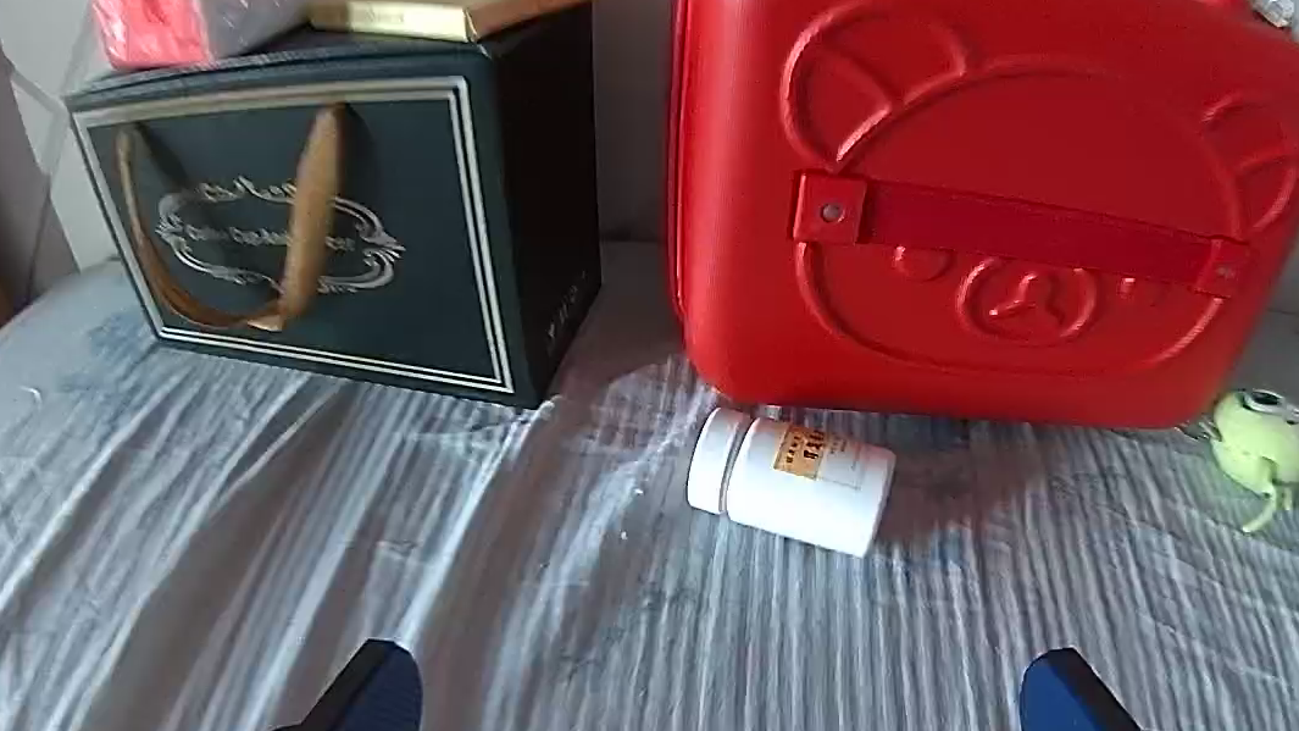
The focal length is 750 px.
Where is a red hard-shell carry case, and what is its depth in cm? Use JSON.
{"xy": [998, 150], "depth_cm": 24.8}
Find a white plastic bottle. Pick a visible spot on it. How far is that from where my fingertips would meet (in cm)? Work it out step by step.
Where the fingertips would meet: pixel (712, 633), depth ≈ 13.1 cm
White plastic bottle: pixel (790, 480), depth ≈ 29.3 cm
Ahead = object depth − fingertip depth = 29.3 − 13.1 = 16.2 cm
Right of the fingertips ≈ 3.0 cm
Down from the fingertips ≈ -1.8 cm
Straight-line distance = √(ahead² + right² + down²) = √(16.2² + 3.0² + (-1.8)²) = 16.6 cm
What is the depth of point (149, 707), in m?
0.236
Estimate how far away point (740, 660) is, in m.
0.281
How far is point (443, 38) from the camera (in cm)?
24.4
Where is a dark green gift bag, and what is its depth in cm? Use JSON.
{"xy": [327, 223], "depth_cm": 28.4}
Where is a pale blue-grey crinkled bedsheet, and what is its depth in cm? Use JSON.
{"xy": [107, 541], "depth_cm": 28.8}
